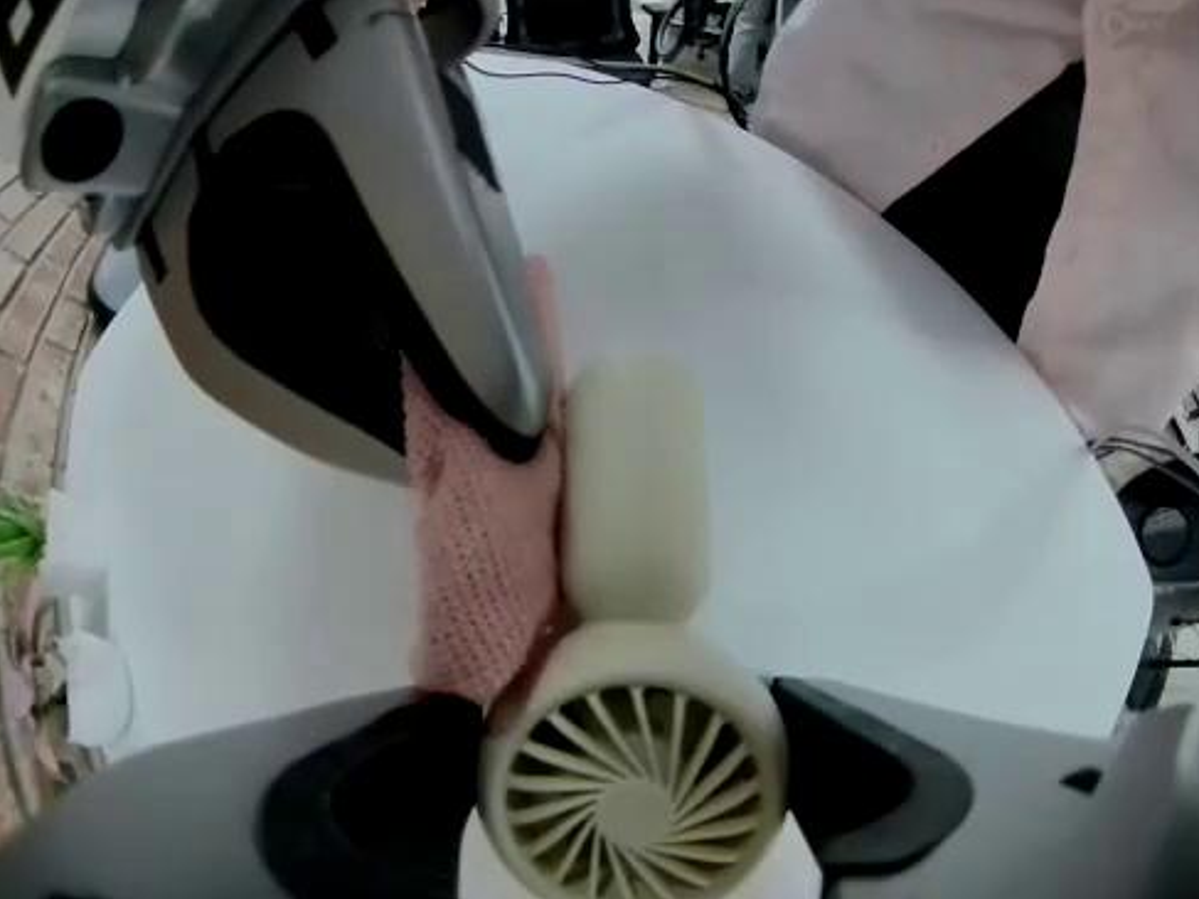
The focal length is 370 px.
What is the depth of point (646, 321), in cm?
13.7
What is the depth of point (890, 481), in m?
0.12
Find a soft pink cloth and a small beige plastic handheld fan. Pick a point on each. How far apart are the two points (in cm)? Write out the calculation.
Soft pink cloth: pixel (486, 513), depth ≈ 6.8 cm
Small beige plastic handheld fan: pixel (633, 789), depth ≈ 5.6 cm
Gap in the image plane ≈ 5.6 cm
Depth gap = 6.8 − 5.6 = 1.2 cm
Distance = √(gap in the image plane² + depth gap²) = √(5.6² + 1.2²) = 5.7 cm
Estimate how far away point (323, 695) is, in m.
0.10
